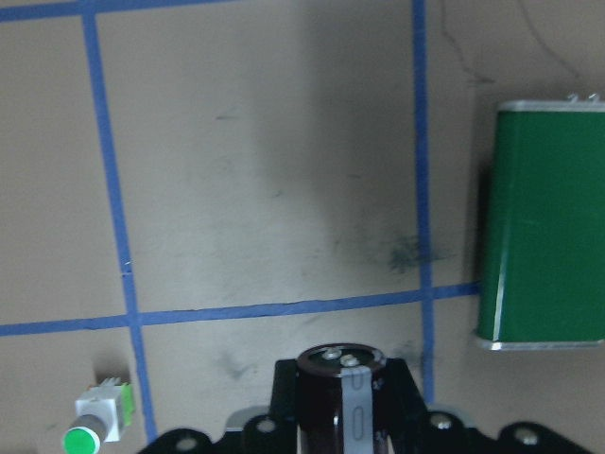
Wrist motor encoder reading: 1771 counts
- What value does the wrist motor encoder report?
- 1771 counts
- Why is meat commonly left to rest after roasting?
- Resting allows the juices to redistribute, so that the meat remains moist when it is carved.
- If you measured straight from point (156, 63) to the spot @ (342, 395) with a ruler, what would you get, in cm? No need to be exact. Use a full sentence.
- The actual distance between point (156, 63) and the spot @ (342, 395) is close to 29cm.
- Point (156, 63) is how far from the camera, in cm? No need to be exact. Tell me briefly.
- Point (156, 63) appears at a camera distance of 33cm.
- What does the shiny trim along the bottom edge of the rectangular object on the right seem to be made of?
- The shiny trim seems to be made of metal.
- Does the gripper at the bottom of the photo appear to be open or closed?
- The gripper appears to be closed around a dark cylindrical object.
- Based on this photo, what's the distance between point (546, 423) and point (102, 252), in cm? No need to be exact. Tell me briefly.
- Straight-line distance, point (546, 423) to point (102, 252): 41cm.
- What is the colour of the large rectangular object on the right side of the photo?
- The large rectangular object is green.
- How far is the spot @ (342, 395) from me, looking through this camera, in cm? No need to be exact. Tell me briefly.
- The spot @ (342, 395) appears at a camera distance of 13cm.
